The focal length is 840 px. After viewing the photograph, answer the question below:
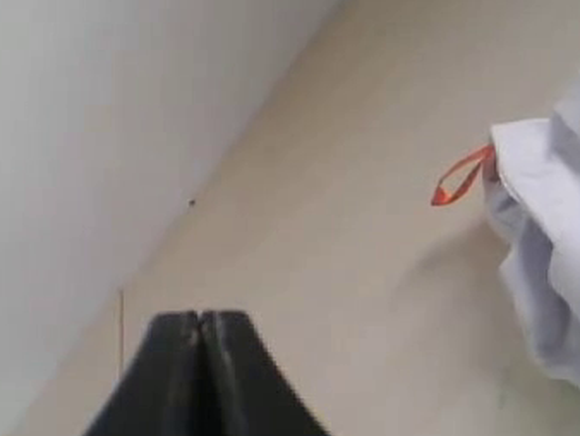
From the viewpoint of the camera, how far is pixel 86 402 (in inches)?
27.90

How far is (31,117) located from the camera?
2.117 ft

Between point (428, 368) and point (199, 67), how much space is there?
34.8cm

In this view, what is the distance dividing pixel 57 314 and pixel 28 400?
3.95 inches

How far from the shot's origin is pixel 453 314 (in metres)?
0.40

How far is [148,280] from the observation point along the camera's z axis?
0.73m

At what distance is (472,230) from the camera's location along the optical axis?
41.8cm

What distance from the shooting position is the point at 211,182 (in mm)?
719

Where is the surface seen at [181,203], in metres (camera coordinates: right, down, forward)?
(-0.093, -0.012, 0.722)

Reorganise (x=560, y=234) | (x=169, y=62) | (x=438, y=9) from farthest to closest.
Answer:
1. (x=169, y=62)
2. (x=438, y=9)
3. (x=560, y=234)

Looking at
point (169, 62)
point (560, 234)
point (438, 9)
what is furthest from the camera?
point (169, 62)

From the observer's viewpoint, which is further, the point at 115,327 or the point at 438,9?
the point at 115,327

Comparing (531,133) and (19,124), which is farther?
(19,124)

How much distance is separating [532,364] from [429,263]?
0.09 m

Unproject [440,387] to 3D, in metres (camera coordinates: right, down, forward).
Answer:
(0.064, 0.073, 0.388)

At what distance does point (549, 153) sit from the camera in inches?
14.07

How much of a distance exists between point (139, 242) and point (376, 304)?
1.091 feet

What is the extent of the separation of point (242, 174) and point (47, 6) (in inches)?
7.90

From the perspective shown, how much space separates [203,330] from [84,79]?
22.26 inches

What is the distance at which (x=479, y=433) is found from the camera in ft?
1.18

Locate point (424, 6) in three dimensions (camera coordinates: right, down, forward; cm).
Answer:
(8.8, -13.9, 55.9)

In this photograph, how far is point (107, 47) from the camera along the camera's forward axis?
63.2cm
